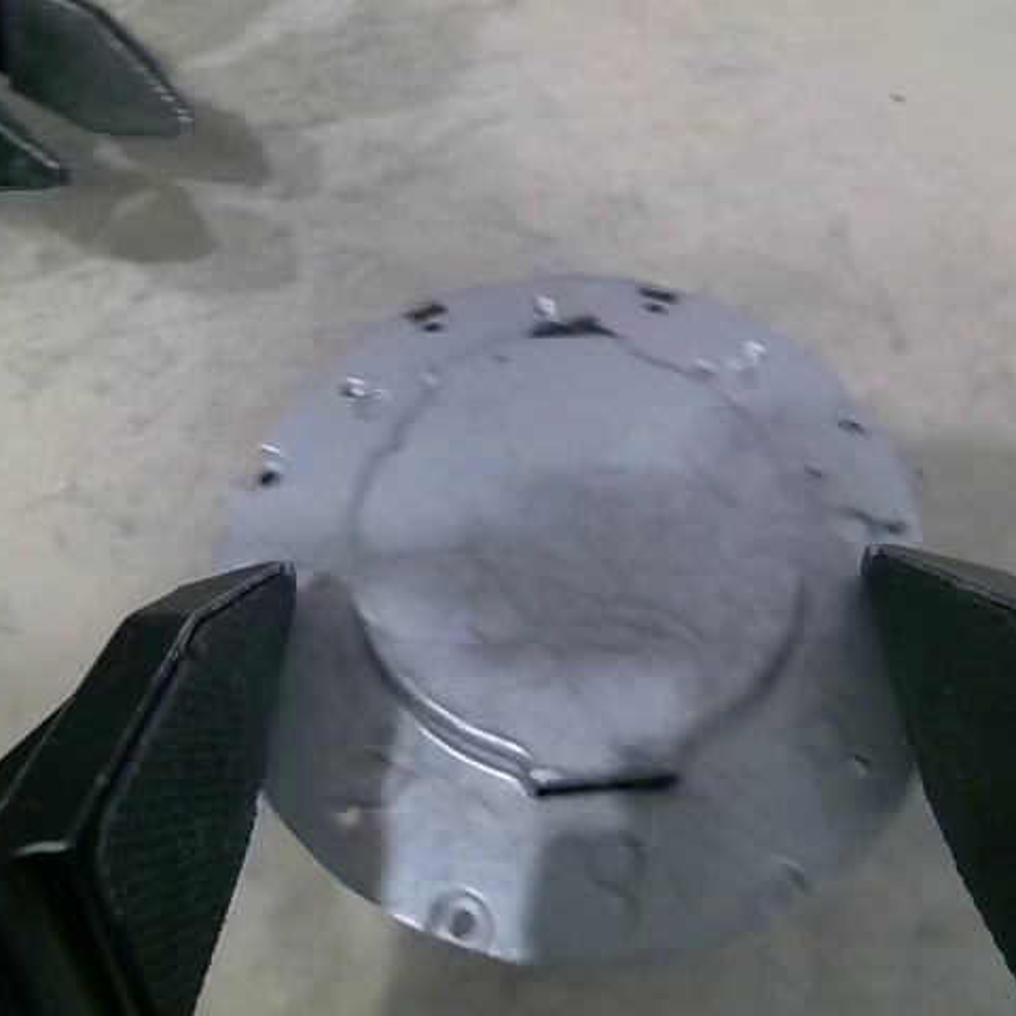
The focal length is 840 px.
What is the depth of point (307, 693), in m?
0.099
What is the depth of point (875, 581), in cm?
9.7
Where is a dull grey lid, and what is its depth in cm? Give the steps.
Location: (581, 551)
Opposite edges: (295, 621), (871, 621)
Size in the image = 871 - 295 = 576 px
True size ≈ 6.9 cm
Distance from the camera = focal length × true size / size in the image = 840 × 6.9 / 576 = 10.1 cm
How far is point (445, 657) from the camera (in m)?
0.096
